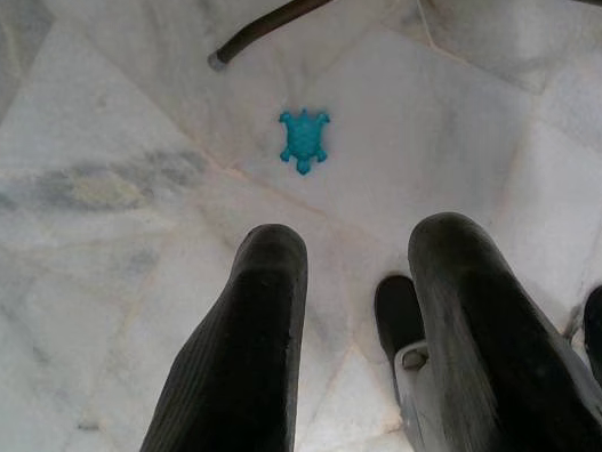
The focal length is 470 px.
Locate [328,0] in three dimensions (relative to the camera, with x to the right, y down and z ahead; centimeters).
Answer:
(3.1, -25.9, 54.1)

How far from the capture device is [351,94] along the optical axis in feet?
2.197

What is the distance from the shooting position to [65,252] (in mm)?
711

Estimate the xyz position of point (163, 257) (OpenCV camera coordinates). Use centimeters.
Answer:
(-19.6, 4.6, 69.1)

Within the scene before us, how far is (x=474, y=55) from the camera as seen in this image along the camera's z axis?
25.92 inches

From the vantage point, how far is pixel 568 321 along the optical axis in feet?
2.066

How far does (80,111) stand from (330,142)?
14.78 inches

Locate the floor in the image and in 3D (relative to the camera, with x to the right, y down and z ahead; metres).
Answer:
(97, 178), at (-0.297, -0.069, 0.710)

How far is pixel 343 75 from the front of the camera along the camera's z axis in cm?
67.3

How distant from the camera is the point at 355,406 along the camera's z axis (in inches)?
25.46

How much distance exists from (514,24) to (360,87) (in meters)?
0.239

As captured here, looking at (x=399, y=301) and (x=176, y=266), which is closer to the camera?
(x=399, y=301)

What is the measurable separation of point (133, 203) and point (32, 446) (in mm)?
377

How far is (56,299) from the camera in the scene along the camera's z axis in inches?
27.93

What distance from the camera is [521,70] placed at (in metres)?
0.652

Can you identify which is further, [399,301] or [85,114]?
[85,114]

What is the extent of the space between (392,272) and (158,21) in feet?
1.656
